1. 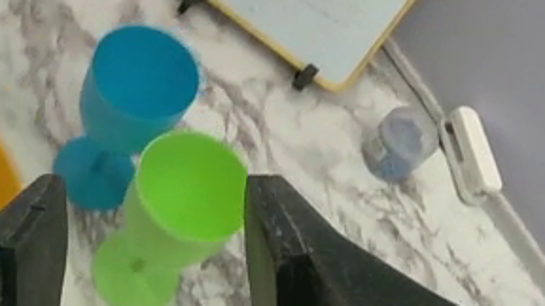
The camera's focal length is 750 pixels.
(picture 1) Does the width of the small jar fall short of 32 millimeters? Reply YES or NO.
NO

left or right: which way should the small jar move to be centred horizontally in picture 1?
left

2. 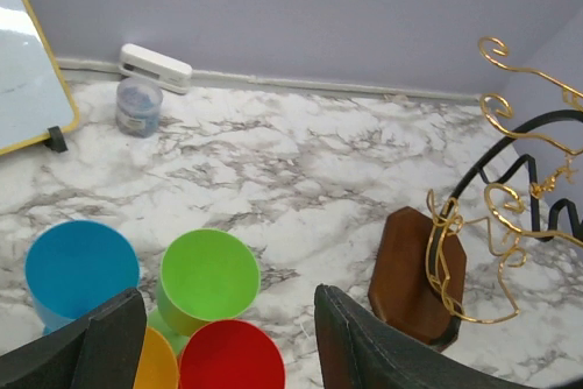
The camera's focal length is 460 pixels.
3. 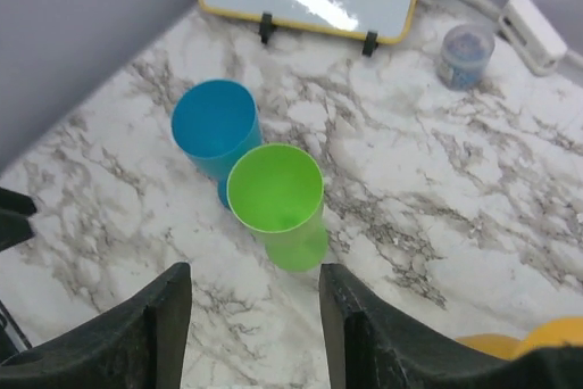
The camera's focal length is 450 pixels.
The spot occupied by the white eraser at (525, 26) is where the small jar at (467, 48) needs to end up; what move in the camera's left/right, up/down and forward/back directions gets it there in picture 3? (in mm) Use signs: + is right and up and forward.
+80, +34, +17

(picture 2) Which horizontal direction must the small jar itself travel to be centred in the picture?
right

